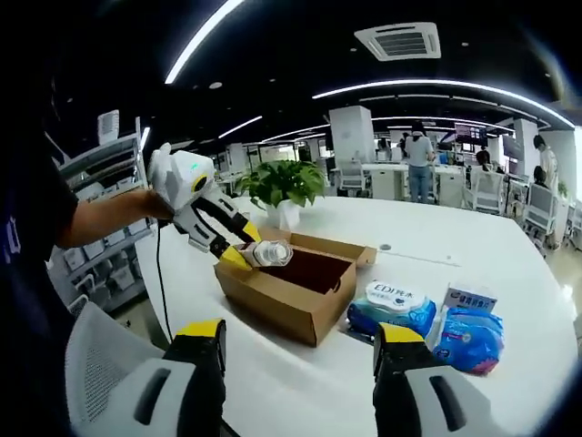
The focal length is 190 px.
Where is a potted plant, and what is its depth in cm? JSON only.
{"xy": [284, 184], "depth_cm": 75.0}
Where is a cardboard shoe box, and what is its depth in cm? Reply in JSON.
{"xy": [302, 298], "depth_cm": 41.8}
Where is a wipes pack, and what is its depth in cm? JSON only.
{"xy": [386, 304], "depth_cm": 27.1}
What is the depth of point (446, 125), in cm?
396.2
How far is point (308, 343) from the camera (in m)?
0.294
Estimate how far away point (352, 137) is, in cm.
488.1
